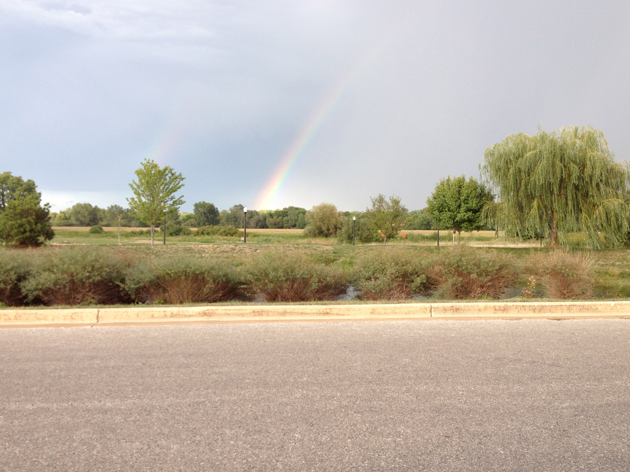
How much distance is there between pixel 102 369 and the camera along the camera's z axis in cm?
467

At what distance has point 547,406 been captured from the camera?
3.74 meters

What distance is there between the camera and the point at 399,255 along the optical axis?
10412mm

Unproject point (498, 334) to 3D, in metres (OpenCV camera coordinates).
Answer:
(2.46, 1.32, 6.14)

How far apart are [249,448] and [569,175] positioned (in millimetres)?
26891

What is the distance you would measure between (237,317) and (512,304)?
4.45 meters

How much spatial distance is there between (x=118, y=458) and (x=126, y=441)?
0.22 meters

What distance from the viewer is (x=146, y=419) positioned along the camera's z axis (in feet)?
11.4

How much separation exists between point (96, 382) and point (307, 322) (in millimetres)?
3130

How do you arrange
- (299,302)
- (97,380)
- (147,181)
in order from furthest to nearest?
(147,181) → (299,302) → (97,380)

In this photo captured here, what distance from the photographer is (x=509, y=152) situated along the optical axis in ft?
88.2

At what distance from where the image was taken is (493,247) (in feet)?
94.6

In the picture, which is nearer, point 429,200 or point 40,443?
point 40,443

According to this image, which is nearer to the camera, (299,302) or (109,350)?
(109,350)

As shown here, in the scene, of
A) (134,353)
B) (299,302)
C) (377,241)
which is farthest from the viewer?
(377,241)

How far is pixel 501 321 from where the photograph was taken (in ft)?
22.7

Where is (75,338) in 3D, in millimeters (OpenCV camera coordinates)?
(-3113, 1333, 5933)

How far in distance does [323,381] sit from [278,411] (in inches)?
30.2

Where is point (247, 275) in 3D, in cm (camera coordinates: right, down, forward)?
(-139, 82, 940)

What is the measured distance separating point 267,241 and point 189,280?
1114 inches

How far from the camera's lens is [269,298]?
30.5 ft

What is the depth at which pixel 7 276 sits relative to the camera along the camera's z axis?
847 centimetres

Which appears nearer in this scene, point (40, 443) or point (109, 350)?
point (40, 443)
